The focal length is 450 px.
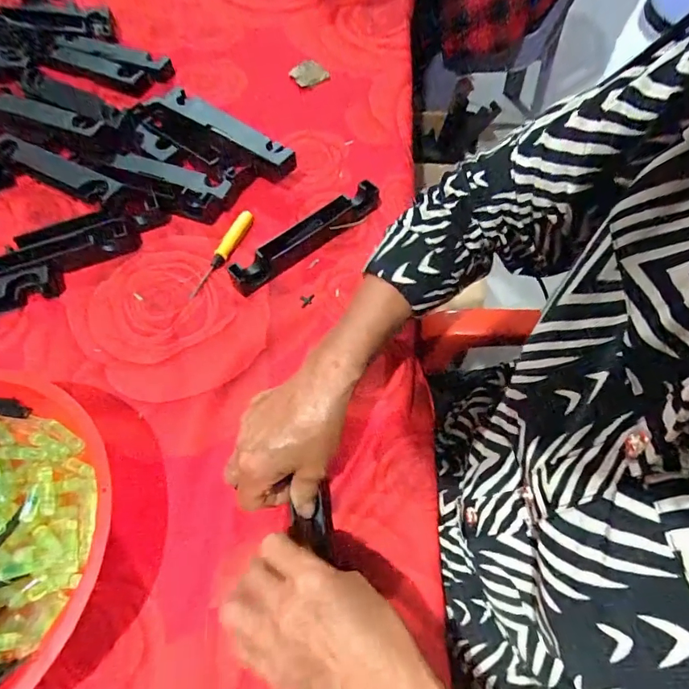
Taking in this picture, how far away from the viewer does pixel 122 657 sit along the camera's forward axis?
1.050 ft

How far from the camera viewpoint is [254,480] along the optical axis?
0.309 metres

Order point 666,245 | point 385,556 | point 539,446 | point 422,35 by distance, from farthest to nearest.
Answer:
point 422,35, point 385,556, point 539,446, point 666,245

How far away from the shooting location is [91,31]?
70.2cm

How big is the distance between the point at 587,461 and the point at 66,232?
20.80 inches

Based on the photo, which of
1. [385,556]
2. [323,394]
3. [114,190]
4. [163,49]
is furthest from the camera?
[163,49]

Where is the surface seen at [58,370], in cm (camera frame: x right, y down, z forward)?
(-27.3, 2.5, 42.8)

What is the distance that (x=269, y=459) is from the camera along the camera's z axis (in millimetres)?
304

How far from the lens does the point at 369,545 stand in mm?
351

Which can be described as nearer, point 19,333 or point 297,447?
point 297,447

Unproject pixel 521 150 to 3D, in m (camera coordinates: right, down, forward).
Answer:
(0.118, -0.129, 0.300)

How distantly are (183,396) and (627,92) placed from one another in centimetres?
38.8

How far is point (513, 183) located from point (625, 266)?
11.4cm

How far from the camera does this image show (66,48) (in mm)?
663

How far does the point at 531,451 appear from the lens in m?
0.261

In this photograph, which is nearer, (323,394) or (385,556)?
(323,394)

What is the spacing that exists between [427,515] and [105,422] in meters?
0.294

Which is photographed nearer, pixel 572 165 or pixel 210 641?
pixel 572 165

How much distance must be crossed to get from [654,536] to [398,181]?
48.2 cm

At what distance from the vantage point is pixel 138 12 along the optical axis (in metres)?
0.732

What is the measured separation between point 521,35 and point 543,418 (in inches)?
43.33

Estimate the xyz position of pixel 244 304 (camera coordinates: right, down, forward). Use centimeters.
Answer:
(-10.7, -4.2, 47.9)

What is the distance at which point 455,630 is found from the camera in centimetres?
35.7
